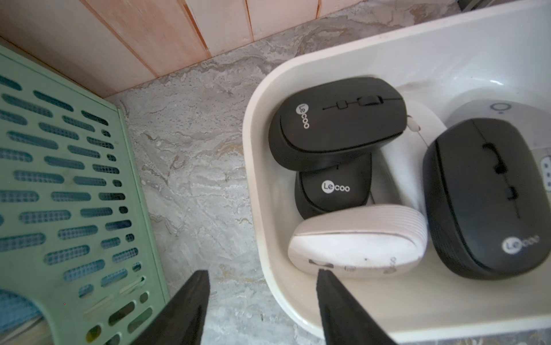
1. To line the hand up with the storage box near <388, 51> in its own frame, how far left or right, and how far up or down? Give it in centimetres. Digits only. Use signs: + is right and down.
(7.6, -9.7)
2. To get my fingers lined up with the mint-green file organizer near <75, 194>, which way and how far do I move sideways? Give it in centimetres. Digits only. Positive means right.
-14.3
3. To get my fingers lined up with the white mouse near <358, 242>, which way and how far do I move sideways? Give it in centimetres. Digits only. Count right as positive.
5.5
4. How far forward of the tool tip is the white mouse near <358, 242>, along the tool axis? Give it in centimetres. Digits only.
3.0
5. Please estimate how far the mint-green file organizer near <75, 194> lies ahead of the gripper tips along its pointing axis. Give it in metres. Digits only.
0.055
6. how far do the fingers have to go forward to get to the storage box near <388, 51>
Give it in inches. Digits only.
3.4
